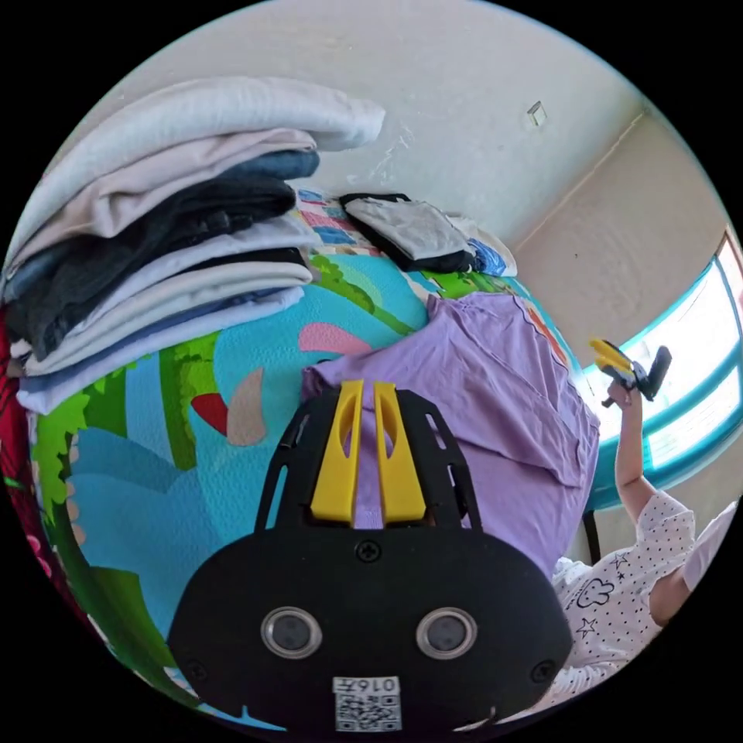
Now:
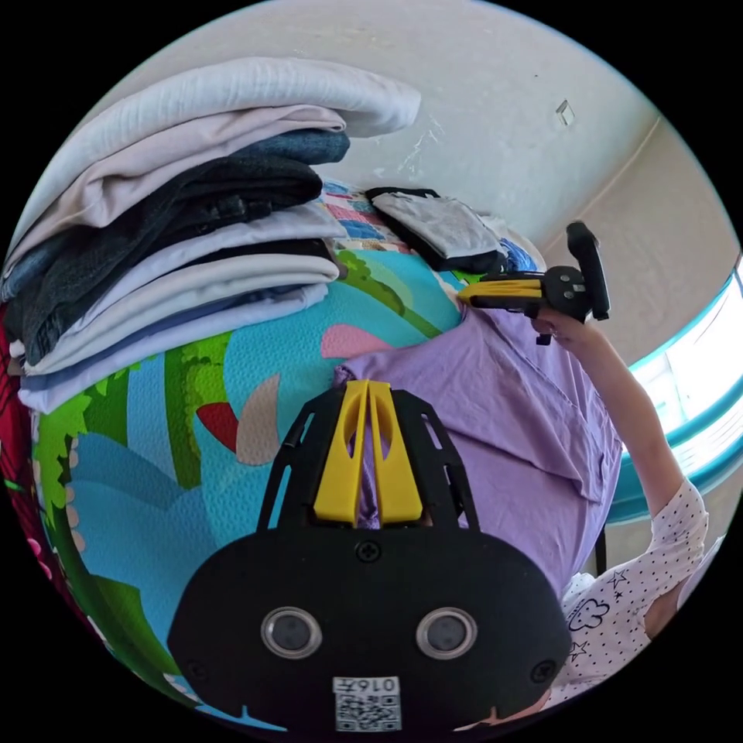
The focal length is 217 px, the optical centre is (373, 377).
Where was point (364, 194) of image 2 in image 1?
[338, 200]
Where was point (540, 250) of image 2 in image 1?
[510, 248]
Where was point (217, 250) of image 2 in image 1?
[207, 259]
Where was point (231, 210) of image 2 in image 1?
[218, 224]
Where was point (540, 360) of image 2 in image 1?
[507, 355]
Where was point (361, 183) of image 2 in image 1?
[334, 190]
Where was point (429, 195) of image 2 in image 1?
[399, 199]
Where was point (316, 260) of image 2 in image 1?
[292, 266]
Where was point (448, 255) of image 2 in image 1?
[416, 256]
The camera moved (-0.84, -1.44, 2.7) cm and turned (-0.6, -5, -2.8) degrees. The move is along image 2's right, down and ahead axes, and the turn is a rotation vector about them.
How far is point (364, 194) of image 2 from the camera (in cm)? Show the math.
Same point in image 1: (338, 200)
Lens distortion: too large to triangulate
Depth by eye ≈ 46.9 cm
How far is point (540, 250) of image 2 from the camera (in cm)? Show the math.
Same point in image 1: (510, 248)
Lens distortion: too large to triangulate
Depth by eye ≈ 118.7 cm
